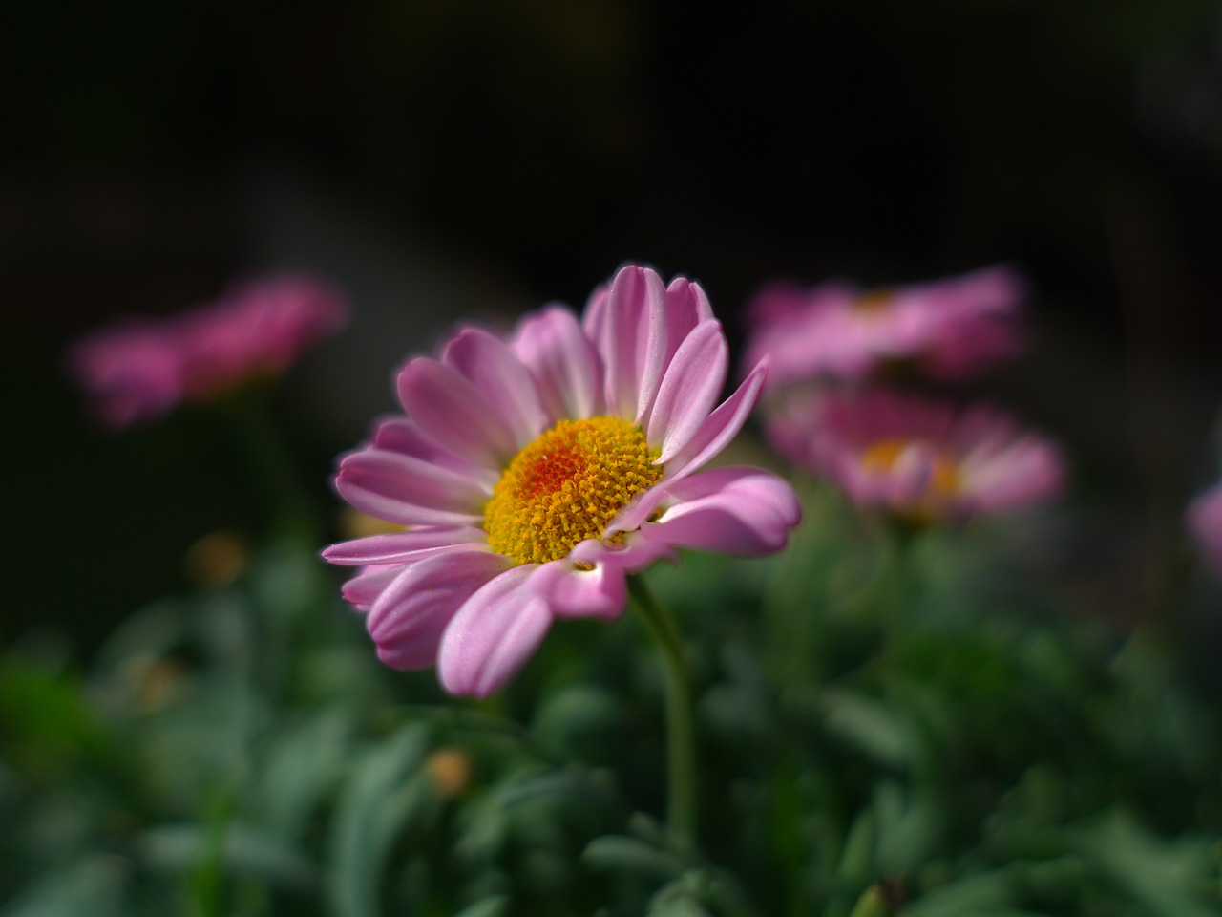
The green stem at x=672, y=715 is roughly 2 mm across.
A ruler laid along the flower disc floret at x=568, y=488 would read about 16 mm.
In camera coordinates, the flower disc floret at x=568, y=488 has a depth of 127 mm.
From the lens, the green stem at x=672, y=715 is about 136 mm away.
